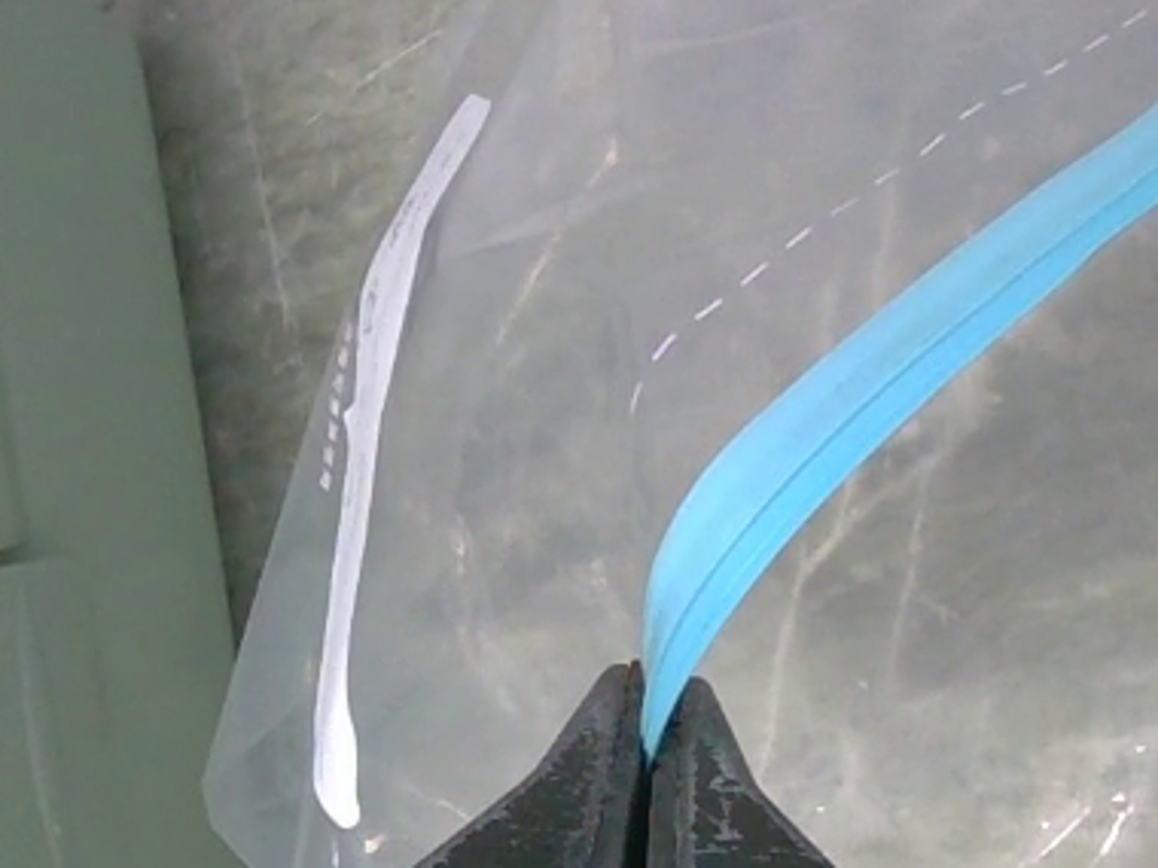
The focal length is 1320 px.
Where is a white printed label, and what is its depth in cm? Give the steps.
Position in the image: (394, 260)
Opposite edges: (314, 794), (431, 150)
Apparent size = √((431 - 314)² + (794 - 150)²) = 655 px
Actual size ≈ 19.5 cm
Distance from the camera = focal length · actual size / apparent size = 1320 · 19.5 / 655 = 39.3 cm
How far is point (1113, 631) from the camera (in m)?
0.339
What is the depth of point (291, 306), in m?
0.396
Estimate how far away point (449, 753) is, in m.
0.395
